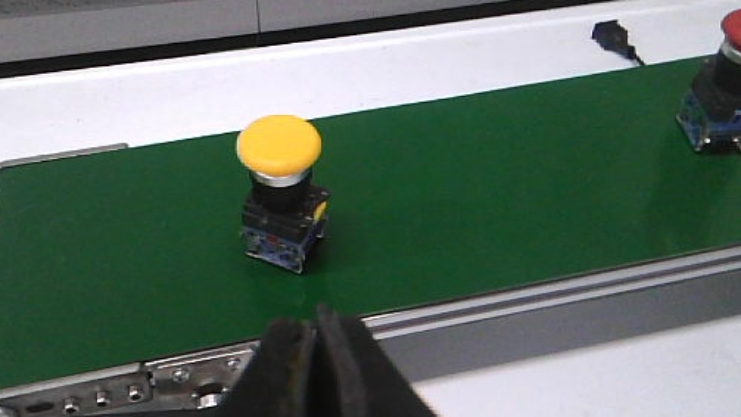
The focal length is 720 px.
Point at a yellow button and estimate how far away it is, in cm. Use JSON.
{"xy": [277, 145], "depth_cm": 31.6}
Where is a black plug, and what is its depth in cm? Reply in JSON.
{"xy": [609, 34], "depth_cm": 60.1}
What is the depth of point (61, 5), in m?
0.562
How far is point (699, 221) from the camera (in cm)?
38.3
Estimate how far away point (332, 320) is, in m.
0.115
